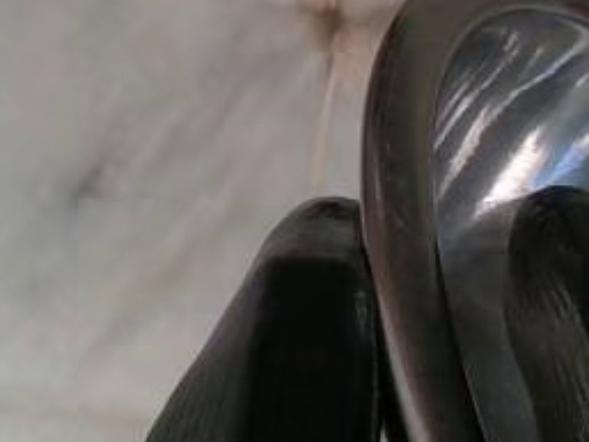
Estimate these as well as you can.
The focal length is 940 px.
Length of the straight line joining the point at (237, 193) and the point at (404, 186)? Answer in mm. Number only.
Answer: 601
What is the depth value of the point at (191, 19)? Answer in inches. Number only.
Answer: 27.8
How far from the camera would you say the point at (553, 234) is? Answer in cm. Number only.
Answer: 8.5
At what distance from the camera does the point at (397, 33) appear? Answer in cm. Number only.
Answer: 11.3
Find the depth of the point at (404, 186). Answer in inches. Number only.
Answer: 3.6
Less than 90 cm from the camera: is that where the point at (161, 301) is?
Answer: yes
